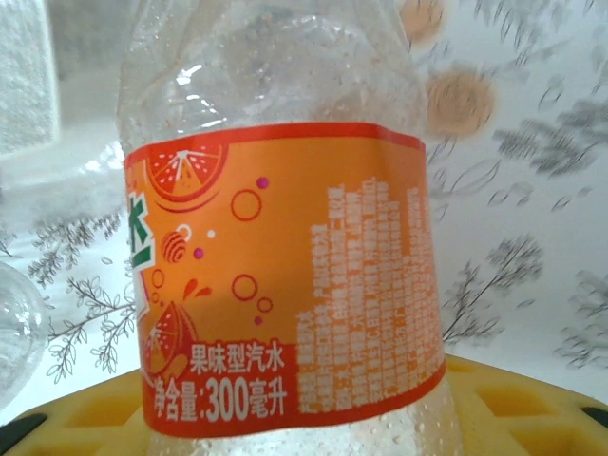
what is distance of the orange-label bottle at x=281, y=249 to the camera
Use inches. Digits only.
2.2
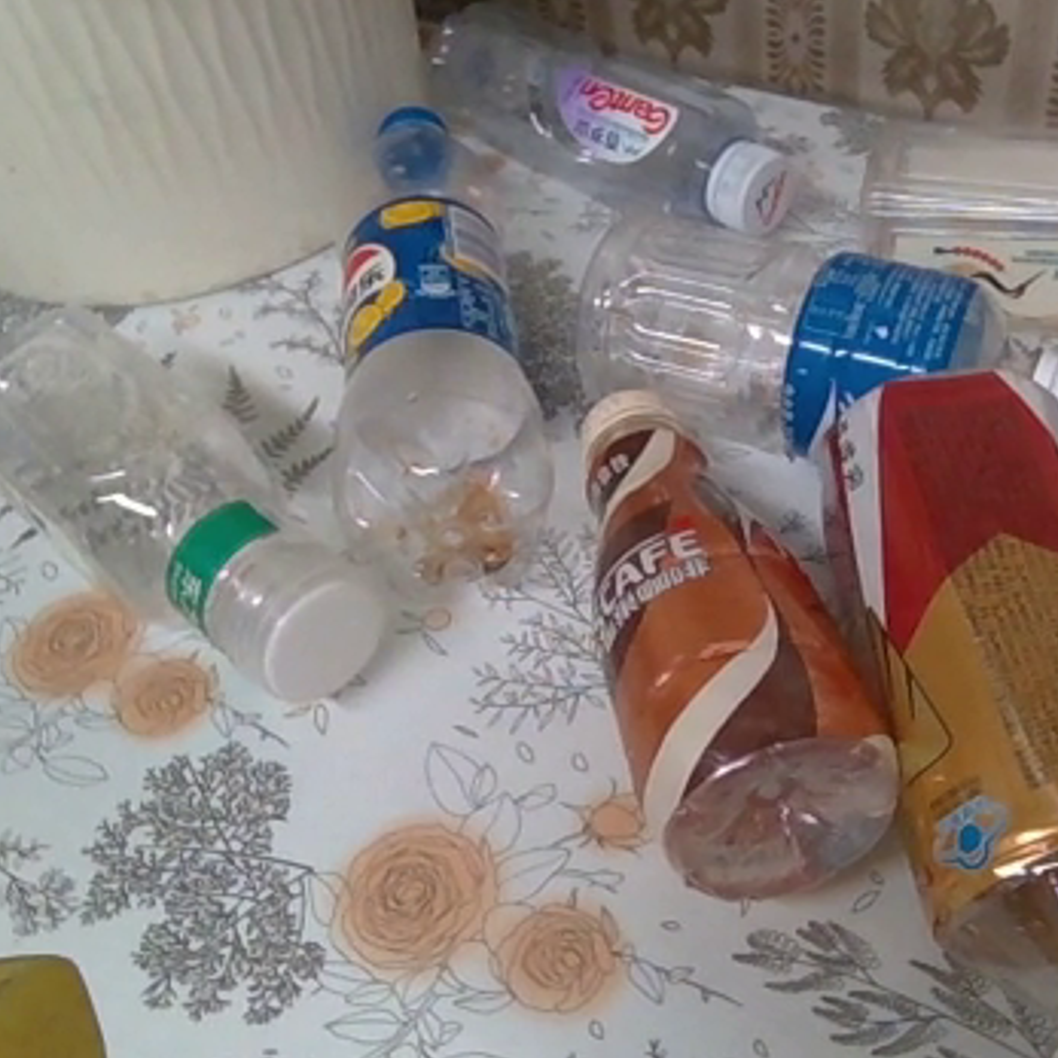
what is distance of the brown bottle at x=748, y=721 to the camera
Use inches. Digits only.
9.8
